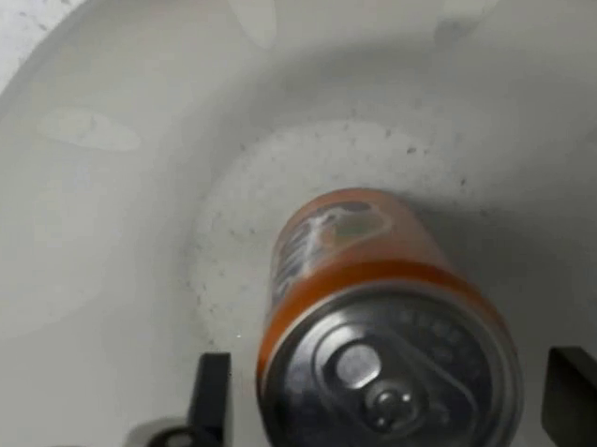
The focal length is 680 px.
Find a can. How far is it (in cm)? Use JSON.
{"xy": [388, 360], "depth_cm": 14.1}
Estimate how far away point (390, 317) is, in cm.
13.9
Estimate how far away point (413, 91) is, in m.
0.221
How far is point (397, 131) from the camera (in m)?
0.227
